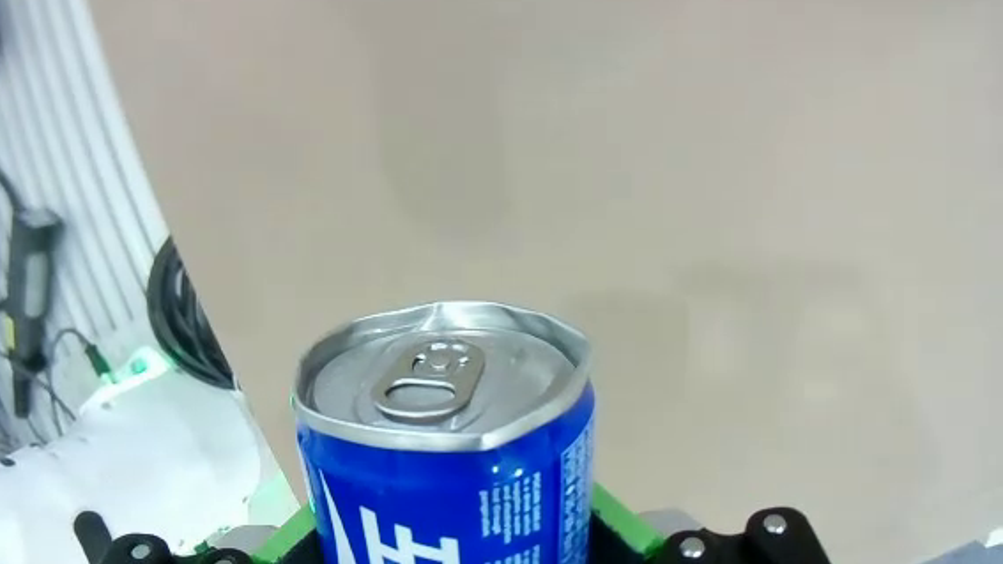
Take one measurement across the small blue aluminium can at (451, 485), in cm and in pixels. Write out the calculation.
Physical size ≈ 4.6 cm
Endpoints: (308, 485), (591, 485)
Size in pixels = 591 - 308 = 283 px
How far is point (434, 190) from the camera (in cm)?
28.9
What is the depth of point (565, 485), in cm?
9.3
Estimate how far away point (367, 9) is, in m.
0.282
